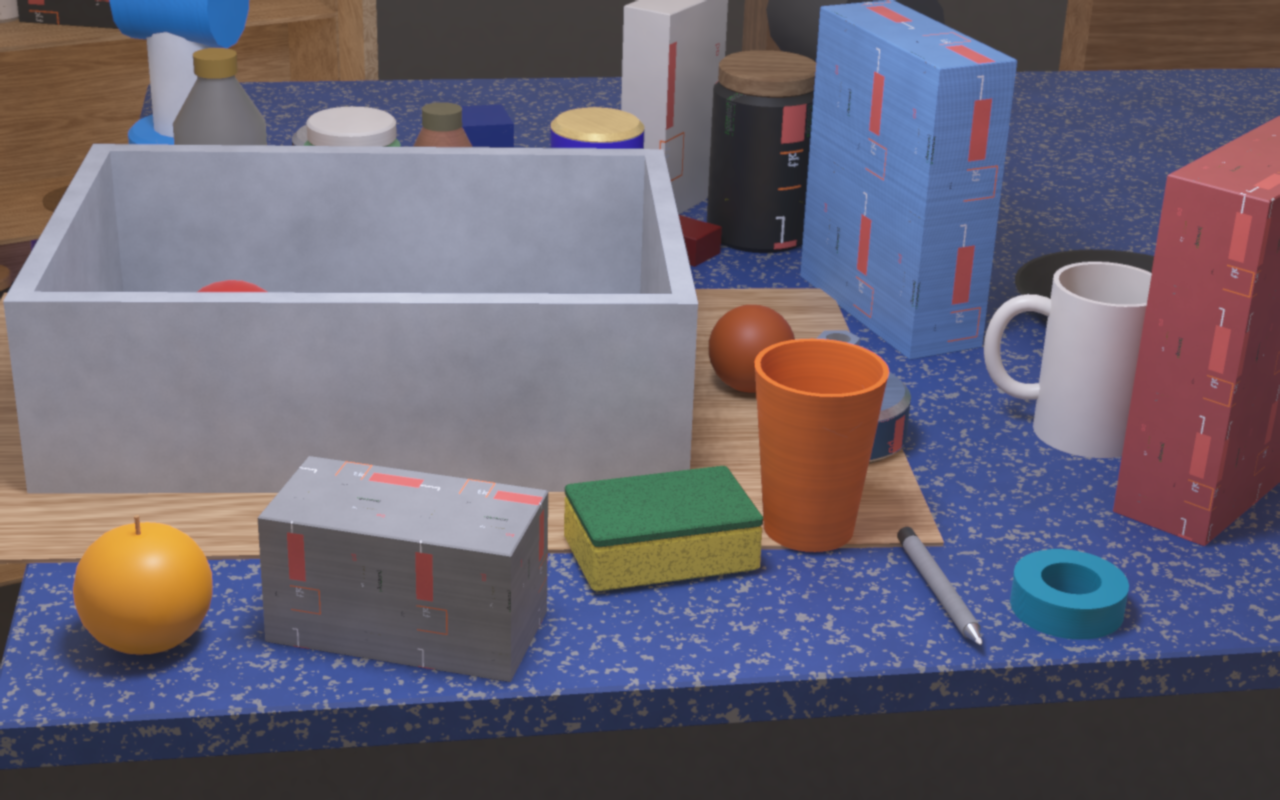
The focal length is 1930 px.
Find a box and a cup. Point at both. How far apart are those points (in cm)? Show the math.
Box: at (906, 174), depth ≈ 127.6 cm
Cup: at (816, 438), depth ≈ 103.4 cm
Difference across the image ≈ 18.8 cm
Depth difference = 127.6 - 103.4 = 24.2 cm
Distance = sqrt(difference across the image^2 + depth difference^2) = sqrt(18.8^2 + 24.2^2) = 30.6 cm
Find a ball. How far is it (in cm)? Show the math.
Location: (744, 343)
Edges: (720, 378), (771, 309)
Size in the image = sqrt((771 - 720)^2 + (378 - 309)^2) = 86 px
Physical size ≈ 5.5 cm
Depth = focal length * physical size / size in the image = 1930 * 5.5 / 86 = 123.4 cm
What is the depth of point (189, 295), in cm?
106.6
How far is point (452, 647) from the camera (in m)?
0.956
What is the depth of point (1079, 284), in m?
1.209
